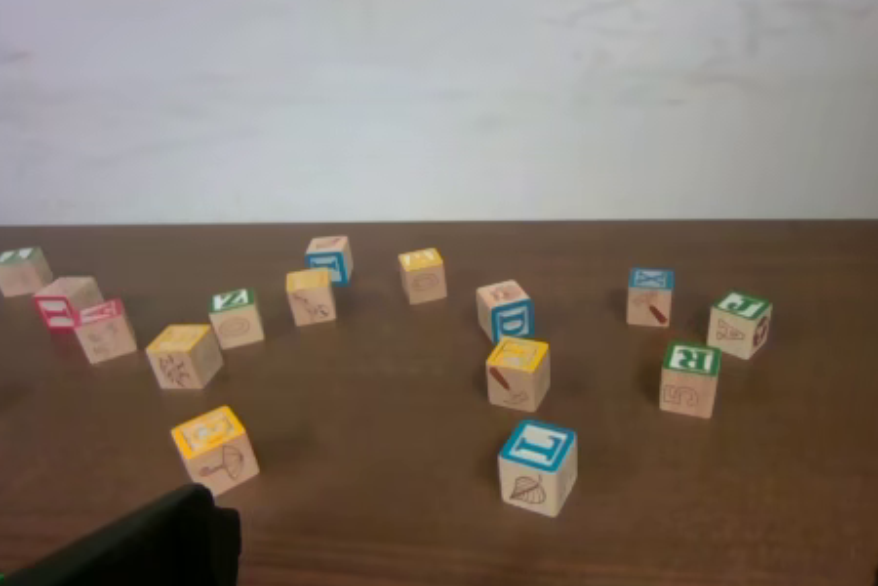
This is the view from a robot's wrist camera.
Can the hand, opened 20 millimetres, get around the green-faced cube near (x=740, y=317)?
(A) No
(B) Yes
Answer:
(A)
